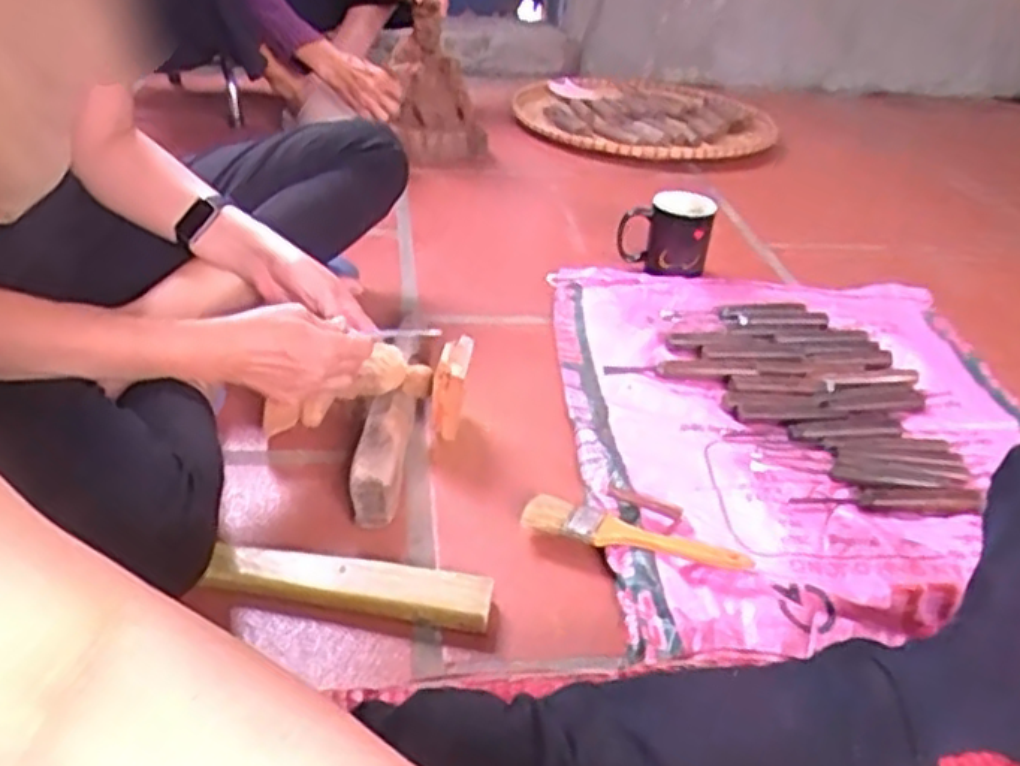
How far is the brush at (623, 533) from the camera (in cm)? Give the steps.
Edges: (523, 508), (751, 569)
Real size parallel to the image plane ≈ 19.1 cm
Size in the image = √((751 - 523)² + (569 - 508)²) = 236 px
Focal length ≈ 900 px
Distance = focal length · real size / size in the image = 900 · 19.1 / 236 = 72.8 cm
